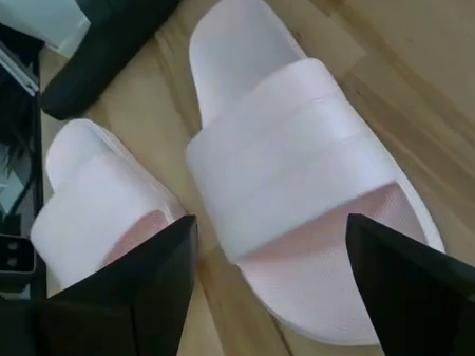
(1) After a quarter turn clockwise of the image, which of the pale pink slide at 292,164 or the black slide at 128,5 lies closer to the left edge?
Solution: The pale pink slide.
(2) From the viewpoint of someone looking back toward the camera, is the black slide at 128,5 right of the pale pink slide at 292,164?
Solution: Yes.
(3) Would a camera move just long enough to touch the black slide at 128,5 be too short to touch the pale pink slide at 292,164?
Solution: No.
